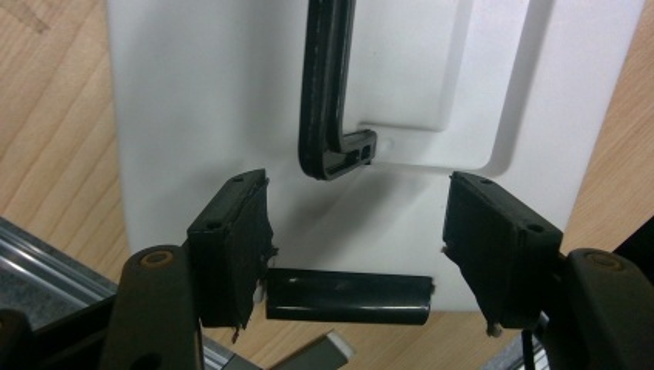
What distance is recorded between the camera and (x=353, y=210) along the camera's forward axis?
129 mm

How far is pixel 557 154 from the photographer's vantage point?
0.417 ft

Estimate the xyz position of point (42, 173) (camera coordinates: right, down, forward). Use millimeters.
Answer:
(-122, -5, 142)

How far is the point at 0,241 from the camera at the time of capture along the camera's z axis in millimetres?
773

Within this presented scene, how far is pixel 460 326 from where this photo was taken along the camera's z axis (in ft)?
0.588

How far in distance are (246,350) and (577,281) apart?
161 mm

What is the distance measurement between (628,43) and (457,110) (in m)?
0.061

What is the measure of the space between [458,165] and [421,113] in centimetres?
2.6

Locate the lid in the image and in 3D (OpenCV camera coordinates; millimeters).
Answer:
(215, 116), at (-39, -24, 116)

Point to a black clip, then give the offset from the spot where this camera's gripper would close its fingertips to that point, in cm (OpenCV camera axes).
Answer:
(349, 296), offset (-0.1, 3.8, 2.3)

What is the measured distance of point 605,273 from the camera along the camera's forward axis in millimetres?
62

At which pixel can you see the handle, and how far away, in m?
(327, 99), 0.077 m

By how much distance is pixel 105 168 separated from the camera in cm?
14.3

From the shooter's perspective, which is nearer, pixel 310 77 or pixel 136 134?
pixel 310 77

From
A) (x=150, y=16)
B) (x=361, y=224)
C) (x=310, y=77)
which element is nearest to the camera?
(x=310, y=77)

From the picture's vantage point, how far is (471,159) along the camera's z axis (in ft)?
0.425

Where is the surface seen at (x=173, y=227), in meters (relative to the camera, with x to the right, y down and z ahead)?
(-0.058, 0.016, 0.126)

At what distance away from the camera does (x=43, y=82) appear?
0.432ft

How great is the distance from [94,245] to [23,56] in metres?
0.082

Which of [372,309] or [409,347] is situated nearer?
[372,309]
